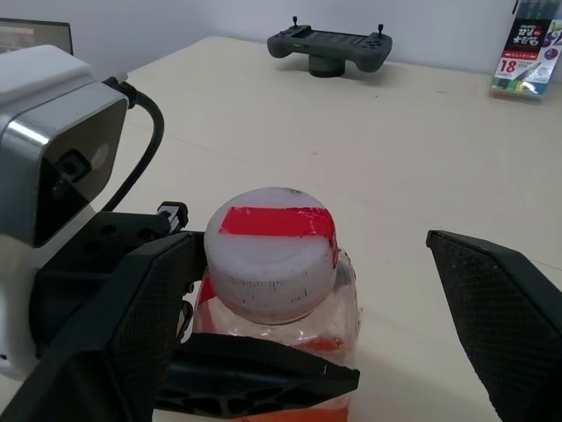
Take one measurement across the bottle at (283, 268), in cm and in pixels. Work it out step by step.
Real size ≈ 4.6 cm
Edges: (274, 340), (294, 190)
Apparent size = sqrt((294 - 274)^2 + (340 - 190)^2) = 151 px
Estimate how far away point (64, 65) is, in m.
0.10
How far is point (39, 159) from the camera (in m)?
0.09
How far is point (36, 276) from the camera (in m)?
0.12
